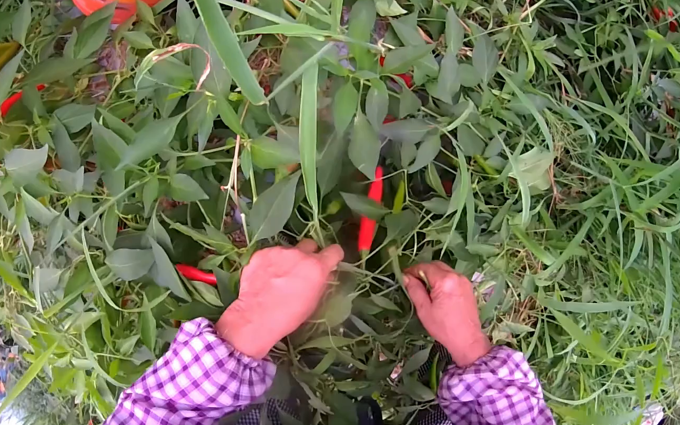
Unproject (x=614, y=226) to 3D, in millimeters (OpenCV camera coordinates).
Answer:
(449, 18, 381)

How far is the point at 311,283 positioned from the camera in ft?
0.955

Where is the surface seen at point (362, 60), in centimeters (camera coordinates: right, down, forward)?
(2.2, -14.0, 27.2)

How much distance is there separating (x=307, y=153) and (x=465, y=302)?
9.88 inches

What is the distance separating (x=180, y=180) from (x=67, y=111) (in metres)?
0.156

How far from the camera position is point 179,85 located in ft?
0.754

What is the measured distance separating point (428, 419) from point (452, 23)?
1.799 feet

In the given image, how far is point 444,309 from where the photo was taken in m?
0.322

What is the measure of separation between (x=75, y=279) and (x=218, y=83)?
0.796 ft

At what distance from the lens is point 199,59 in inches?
8.03

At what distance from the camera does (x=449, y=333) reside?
31.1 centimetres

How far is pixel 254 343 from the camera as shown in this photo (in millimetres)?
258

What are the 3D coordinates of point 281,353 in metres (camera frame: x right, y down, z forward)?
(-0.063, 0.156, 0.328)

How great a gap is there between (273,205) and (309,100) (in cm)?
15.3

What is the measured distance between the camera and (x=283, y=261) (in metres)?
0.296

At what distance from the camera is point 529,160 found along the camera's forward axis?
451 millimetres

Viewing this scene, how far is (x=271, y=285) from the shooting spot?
285mm
